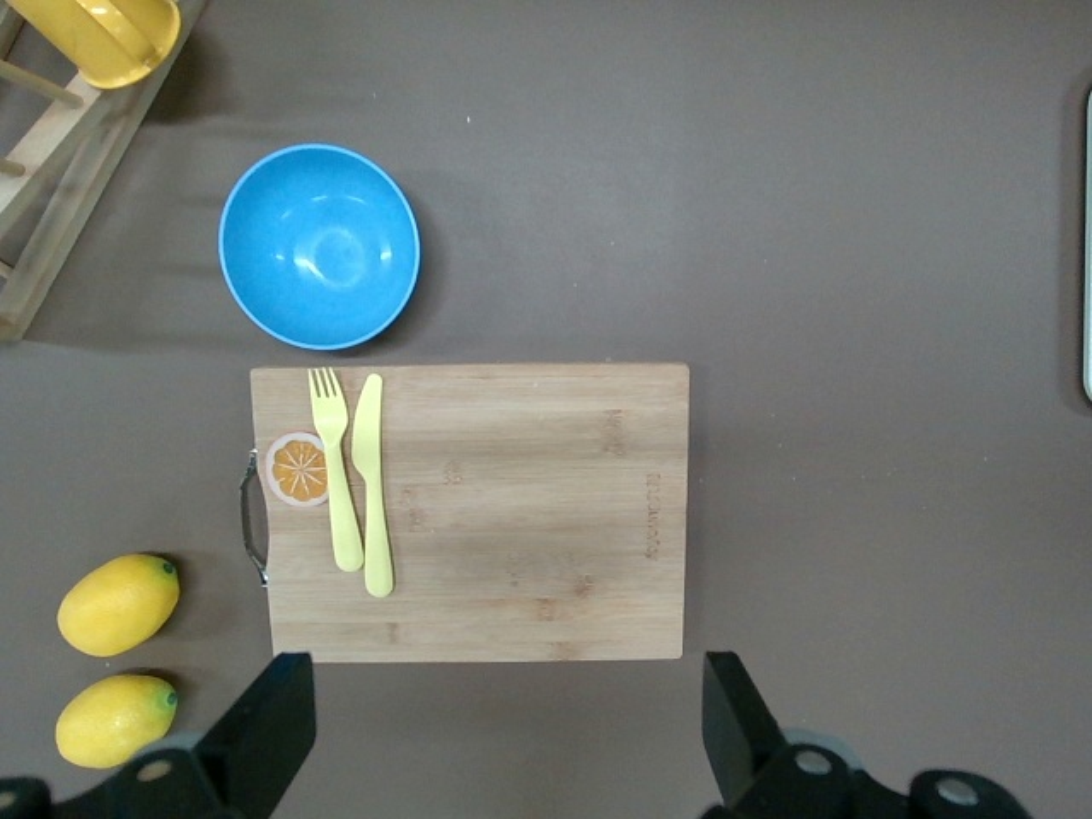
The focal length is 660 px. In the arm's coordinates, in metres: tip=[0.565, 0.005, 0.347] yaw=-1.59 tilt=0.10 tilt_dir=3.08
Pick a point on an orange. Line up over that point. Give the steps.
Orange: pixel (294, 459)
Going straight down, the gripper lands at: (539, 417)
Offset right in the image: about -0.185 m
Offset up in the image: about -0.029 m
Image right, in the arm's axes = (cos(yaw), sin(yaw)) = (cos(-1.59), sin(-1.59)) = (-0.019, -1.000)
Image up, in the arm's axes = (-sin(yaw), cos(yaw)) = (1.000, -0.019)
Move = offset right * image right + offset up * image up = -0.185 * (-0.019, -1.000) + (-0.029) * (1.000, -0.019) = (-0.025, 0.186) m
New position = tip + move = (0.565, 0.005) + (-0.025, 0.186) = (0.540, 0.191) m
Distance to move = sqrt((-0.025)^2 + 0.186^2) = 0.188 m
Lined up before moving (within 0.02 m)? 0.188 >= 0.02, so no
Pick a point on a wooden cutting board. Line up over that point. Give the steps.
Wooden cutting board: pixel (536, 476)
Going straight down, the gripper lands at: (539, 417)
Offset right in the image: about -0.003 m
Offset up in the image: about -0.046 m
Image right, in the arm's axes = (cos(yaw), sin(yaw)) = (cos(-1.59), sin(-1.59)) = (-0.019, -1.000)
Image up, in the arm's axes = (-sin(yaw), cos(yaw)) = (1.000, -0.019)
Move = offset right * image right + offset up * image up = -0.003 * (-0.019, -1.000) + (-0.046) * (1.000, -0.019) = (-0.046, 0.004) m
New position = tip + move = (0.565, 0.005) + (-0.046, 0.004) = (0.519, 0.009) m
Distance to move = sqrt((-0.046)^2 + 0.004^2) = 0.046 m
Lined up before moving (within 0.02 m)? 0.046 >= 0.02, so no
